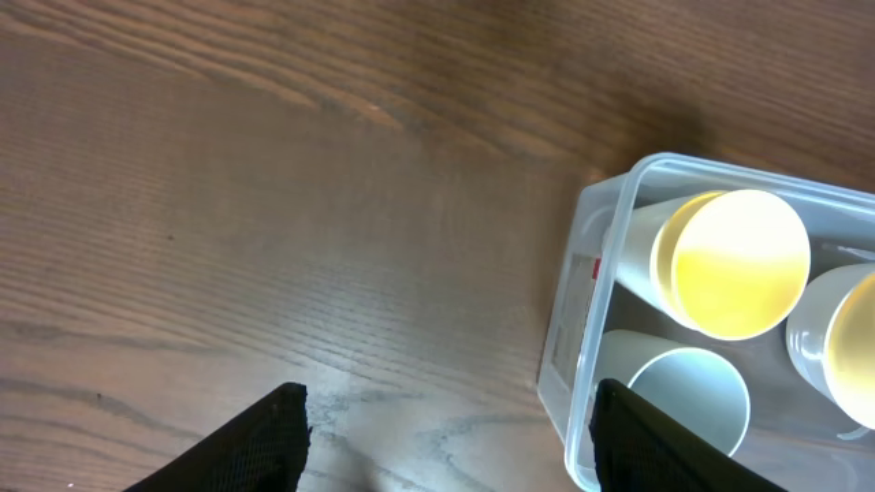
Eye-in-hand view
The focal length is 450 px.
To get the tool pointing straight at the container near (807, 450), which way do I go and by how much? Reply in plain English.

Correction is 295 mm right and 231 mm down.

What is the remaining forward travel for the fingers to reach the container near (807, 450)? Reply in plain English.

Roughly 176 mm.

